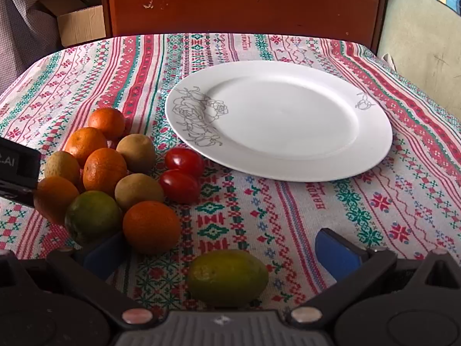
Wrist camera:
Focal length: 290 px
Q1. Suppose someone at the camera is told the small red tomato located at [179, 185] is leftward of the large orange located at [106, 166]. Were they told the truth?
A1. no

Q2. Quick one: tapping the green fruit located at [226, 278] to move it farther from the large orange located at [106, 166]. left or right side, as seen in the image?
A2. left

